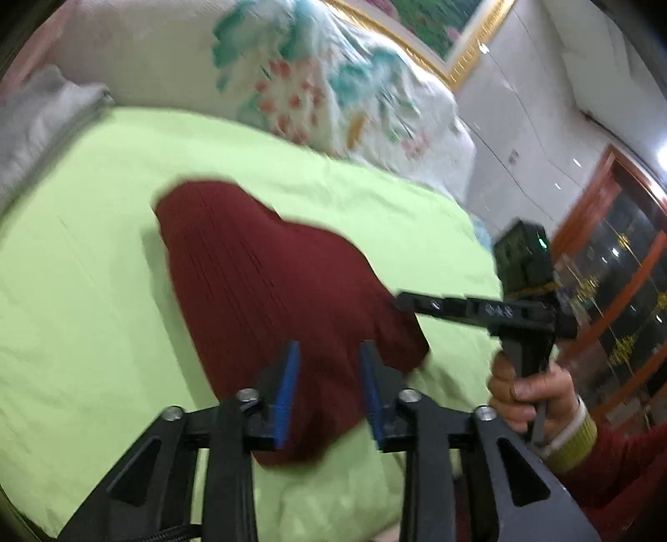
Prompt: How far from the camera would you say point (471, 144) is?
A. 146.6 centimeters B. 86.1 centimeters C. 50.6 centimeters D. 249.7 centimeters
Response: B

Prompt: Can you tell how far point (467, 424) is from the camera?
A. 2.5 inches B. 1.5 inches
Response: A

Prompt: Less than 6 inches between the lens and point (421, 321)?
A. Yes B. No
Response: B

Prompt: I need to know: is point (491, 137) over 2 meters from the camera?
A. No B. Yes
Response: A

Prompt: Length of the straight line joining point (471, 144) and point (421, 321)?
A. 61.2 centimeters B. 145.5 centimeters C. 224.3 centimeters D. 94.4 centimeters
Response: D

